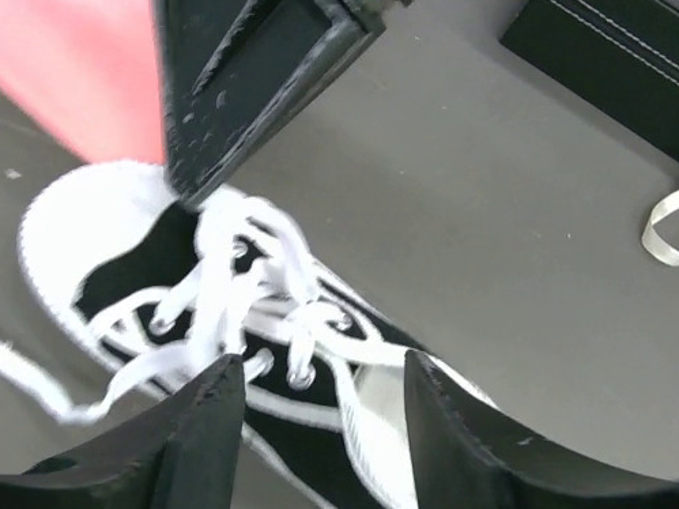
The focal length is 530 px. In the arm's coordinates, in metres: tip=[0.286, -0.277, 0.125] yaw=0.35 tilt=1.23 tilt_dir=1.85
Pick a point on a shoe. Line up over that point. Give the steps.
Shoe: at (158, 286)
Going straight down, the gripper lands at: (305, 384)
Gap right in the picture ~ -0.054 m
Gap up in the picture ~ 0.043 m
Picture right, in the arm's axes = (cos(yaw), sin(yaw)) = (cos(0.35), sin(0.35)) = (0.939, 0.343)
Picture up, in the arm's axes = (-sin(yaw), cos(yaw)) = (-0.343, 0.939)
Move = gap right * picture right + gap up * picture up = -0.054 * (0.939, 0.343) + 0.043 * (-0.343, 0.939) = (-0.065, 0.022) m
Target = tip + move = (0.286, -0.277) + (-0.065, 0.022) = (0.221, -0.255) m
Distance to move = sqrt((-0.065)**2 + 0.022**2) = 0.069 m
Lined up before the move (within 0.02 m)? 0.069 >= 0.02, so no
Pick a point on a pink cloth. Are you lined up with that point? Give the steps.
Pink cloth: at (61, 38)
Going straight down, the gripper lands at: (305, 384)
Gap right in the picture ~ -0.118 m
Gap up in the picture ~ 0.181 m
Picture right, in the arm's axes = (cos(yaw), sin(yaw)) = (cos(0.35), sin(0.35)) = (0.939, 0.343)
Picture up, in the arm's axes = (-sin(yaw), cos(yaw)) = (-0.343, 0.939)
Move = gap right * picture right + gap up * picture up = -0.118 * (0.939, 0.343) + 0.181 * (-0.343, 0.939) = (-0.173, 0.129) m
Target = tip + move = (0.286, -0.277) + (-0.173, 0.129) = (0.113, -0.148) m
Distance to move = sqrt((-0.173)**2 + 0.129**2) = 0.216 m
Lined up (within 0.02 m)? 0.216 >= 0.02, so no
